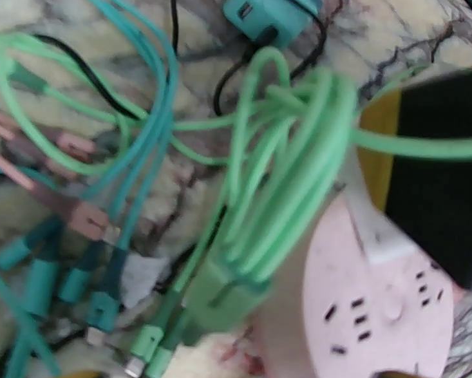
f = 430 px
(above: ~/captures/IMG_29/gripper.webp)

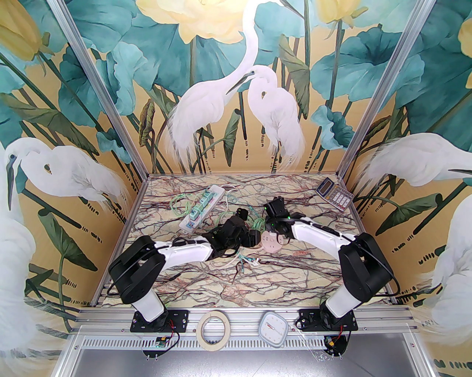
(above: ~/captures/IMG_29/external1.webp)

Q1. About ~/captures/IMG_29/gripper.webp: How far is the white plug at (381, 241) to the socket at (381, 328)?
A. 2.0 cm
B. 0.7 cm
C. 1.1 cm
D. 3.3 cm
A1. D. 3.3 cm

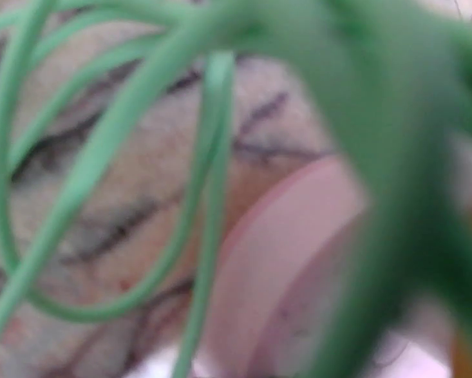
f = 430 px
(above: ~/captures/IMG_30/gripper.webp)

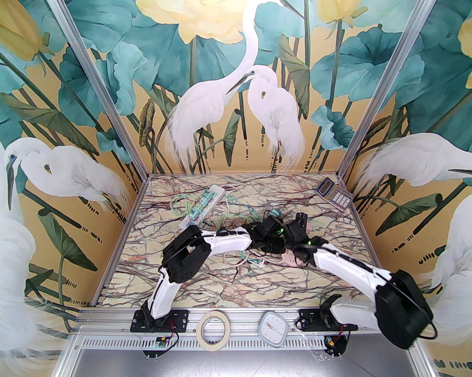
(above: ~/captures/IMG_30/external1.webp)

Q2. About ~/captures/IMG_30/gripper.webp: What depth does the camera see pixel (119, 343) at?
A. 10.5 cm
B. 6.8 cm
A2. A. 10.5 cm

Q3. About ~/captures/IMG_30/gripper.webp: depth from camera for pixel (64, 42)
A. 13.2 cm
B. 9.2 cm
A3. B. 9.2 cm

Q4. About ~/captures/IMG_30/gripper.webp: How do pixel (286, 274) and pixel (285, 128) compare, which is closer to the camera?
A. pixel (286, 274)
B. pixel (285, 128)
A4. A. pixel (286, 274)

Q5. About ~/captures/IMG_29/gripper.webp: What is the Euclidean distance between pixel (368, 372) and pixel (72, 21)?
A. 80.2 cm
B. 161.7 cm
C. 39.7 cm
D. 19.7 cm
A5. D. 19.7 cm

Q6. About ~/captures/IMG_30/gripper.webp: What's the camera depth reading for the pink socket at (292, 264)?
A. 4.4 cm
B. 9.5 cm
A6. B. 9.5 cm

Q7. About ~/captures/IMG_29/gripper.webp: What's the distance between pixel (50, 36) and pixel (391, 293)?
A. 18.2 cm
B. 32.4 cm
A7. A. 18.2 cm

